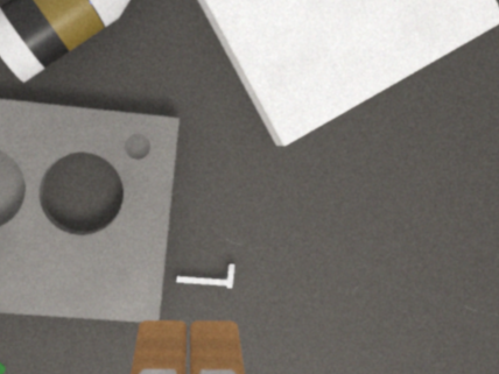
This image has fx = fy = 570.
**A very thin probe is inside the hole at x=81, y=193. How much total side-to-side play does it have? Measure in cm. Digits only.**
5.2

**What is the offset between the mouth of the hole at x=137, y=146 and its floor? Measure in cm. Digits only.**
0.5

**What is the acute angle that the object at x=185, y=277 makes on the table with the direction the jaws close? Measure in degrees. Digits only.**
5

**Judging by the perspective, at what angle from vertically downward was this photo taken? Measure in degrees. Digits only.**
12

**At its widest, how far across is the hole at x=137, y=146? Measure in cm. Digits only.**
1.6

